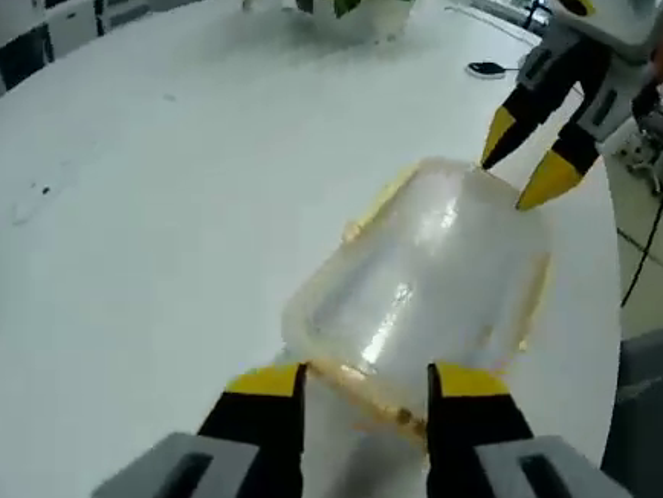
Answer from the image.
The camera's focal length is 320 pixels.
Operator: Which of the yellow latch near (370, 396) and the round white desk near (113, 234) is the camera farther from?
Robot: I think the round white desk.
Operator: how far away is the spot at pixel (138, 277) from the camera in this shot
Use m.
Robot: Its depth is about 0.220 m.
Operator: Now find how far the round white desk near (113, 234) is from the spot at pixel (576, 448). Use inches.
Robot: 16.3 in
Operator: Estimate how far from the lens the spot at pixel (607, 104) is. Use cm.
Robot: The depth is 11.9 cm.
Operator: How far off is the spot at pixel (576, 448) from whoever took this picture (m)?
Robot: Around 0.156 m.
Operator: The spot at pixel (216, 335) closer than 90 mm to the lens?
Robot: No.
